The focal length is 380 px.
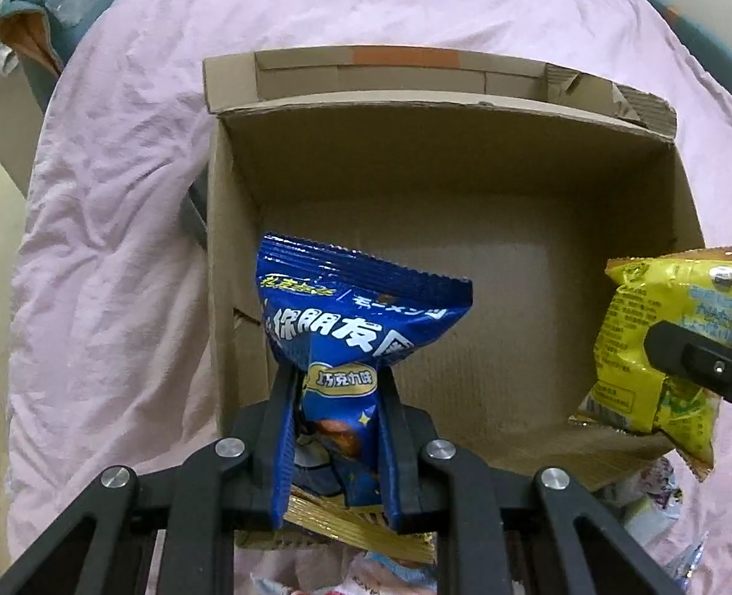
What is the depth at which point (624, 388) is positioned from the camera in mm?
138

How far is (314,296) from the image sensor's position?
112 mm

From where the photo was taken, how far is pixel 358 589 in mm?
130

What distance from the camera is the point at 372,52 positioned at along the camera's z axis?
28.3cm

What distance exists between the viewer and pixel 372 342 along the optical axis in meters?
0.106

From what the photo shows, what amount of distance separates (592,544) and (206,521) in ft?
0.243

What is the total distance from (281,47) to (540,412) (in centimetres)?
46.1

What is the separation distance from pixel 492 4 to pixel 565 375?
2.385 feet

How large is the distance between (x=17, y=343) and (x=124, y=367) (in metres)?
0.110

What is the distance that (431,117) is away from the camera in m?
0.161

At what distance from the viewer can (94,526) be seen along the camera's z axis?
51 mm

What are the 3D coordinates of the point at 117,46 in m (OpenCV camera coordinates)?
(-0.246, -0.255, 0.261)

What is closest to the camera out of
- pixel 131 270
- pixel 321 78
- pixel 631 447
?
pixel 631 447

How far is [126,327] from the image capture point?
23.0 cm

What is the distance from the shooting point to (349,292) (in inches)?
4.48

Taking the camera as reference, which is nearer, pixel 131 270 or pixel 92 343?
pixel 92 343

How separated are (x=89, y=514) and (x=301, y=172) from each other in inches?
7.47

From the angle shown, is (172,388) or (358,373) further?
(172,388)

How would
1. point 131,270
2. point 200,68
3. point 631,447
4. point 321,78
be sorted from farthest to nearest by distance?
point 200,68, point 321,78, point 131,270, point 631,447

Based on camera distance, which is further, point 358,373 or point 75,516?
point 358,373

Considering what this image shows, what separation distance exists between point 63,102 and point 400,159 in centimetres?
31.8

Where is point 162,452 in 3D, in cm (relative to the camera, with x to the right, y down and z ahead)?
(-12.5, 9.9, 20.0)

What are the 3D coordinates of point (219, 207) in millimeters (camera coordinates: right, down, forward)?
(-58, -36, 140)
